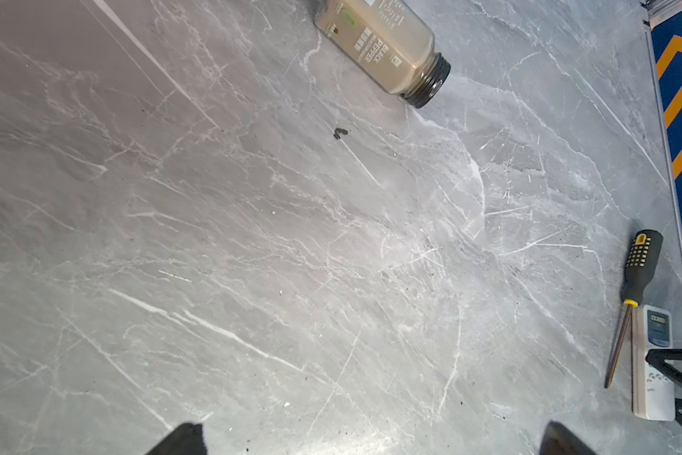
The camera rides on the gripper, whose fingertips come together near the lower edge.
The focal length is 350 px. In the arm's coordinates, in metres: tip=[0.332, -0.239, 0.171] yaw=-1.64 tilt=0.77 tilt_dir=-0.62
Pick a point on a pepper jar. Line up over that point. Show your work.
Pepper jar: pixel (382, 27)
Spot straight below the gripper: (259, 365)
Gap right in the picture ~ 0.068 m
Gap up in the picture ~ 0.223 m
Picture right, in the arm's axes = (cos(yaw), sin(yaw)) = (cos(-1.64), sin(-1.64)) = (-0.069, -0.998)
Picture up, in the arm's axes = (-sin(yaw), cos(yaw)) = (0.998, -0.069)
Move = gap right * picture right + gap up * picture up = 0.068 * (-0.069, -0.998) + 0.223 * (0.998, -0.069) = (0.218, -0.083) m
Goal = tip + move = (0.332, -0.239) + (0.218, -0.083) = (0.550, -0.322) m
Distance to move = sqrt(0.218**2 + (-0.083)**2) = 0.233 m
Lined up already (within 0.02 m)? 0.233 >= 0.02, so no
